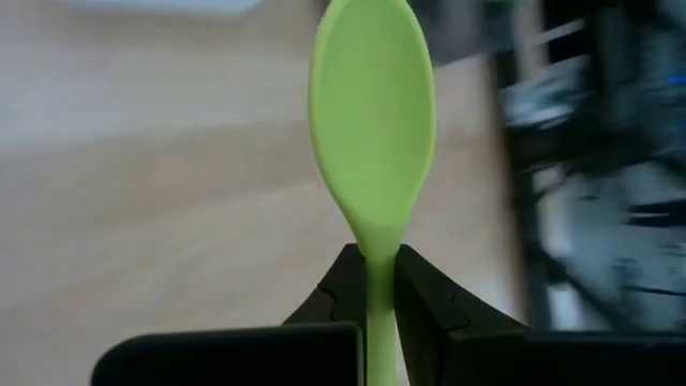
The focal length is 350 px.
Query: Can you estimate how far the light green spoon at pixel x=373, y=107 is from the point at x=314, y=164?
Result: 17.5 cm
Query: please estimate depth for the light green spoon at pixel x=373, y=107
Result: 9.1 cm
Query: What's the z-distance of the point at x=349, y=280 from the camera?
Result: 7.9 cm
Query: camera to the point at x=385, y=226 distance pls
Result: 9.2 cm
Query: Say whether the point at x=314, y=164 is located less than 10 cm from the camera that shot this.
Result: no
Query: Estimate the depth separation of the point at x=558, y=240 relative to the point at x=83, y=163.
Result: 28.9 cm
